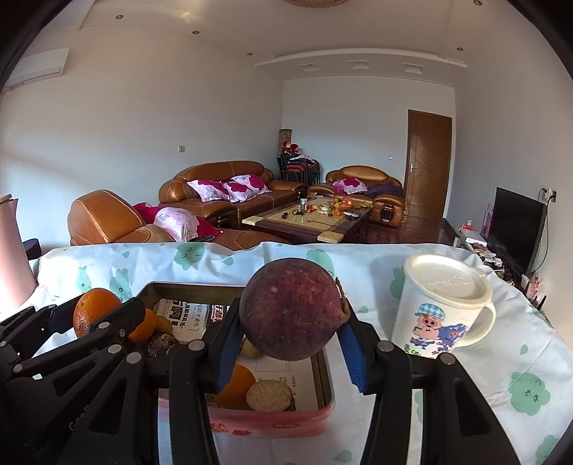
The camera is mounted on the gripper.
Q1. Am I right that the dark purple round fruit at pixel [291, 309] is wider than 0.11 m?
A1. No.

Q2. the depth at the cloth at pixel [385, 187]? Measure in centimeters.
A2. Approx. 319.6 cm.

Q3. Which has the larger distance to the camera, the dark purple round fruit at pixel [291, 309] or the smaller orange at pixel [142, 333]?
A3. The smaller orange.

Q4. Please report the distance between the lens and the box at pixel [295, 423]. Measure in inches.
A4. Approx. 4.2 in.

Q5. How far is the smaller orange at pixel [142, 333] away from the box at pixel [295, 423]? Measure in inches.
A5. Approx. 6.3 in.

